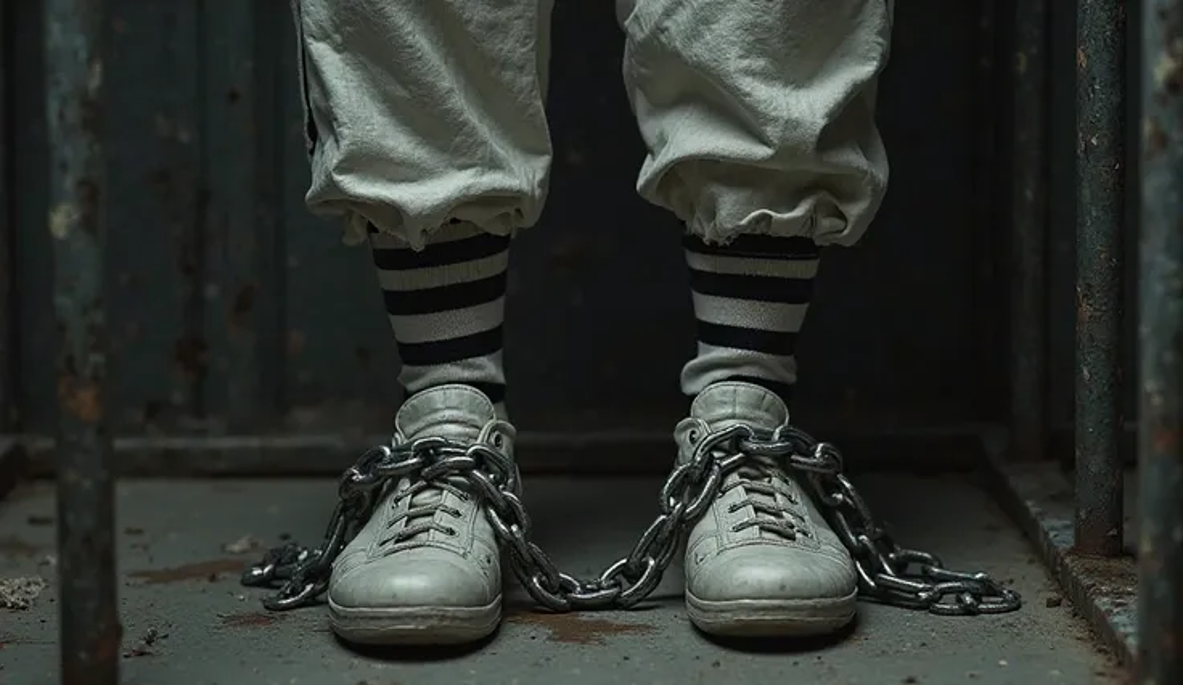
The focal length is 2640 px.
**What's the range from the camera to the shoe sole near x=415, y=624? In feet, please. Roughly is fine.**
~5 ft

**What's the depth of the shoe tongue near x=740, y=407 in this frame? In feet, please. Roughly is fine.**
~6 ft

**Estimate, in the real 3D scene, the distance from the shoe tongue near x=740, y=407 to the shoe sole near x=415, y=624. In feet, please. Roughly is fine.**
~1 ft

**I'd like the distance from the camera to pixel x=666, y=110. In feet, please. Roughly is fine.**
~6 ft

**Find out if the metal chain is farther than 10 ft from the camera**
No

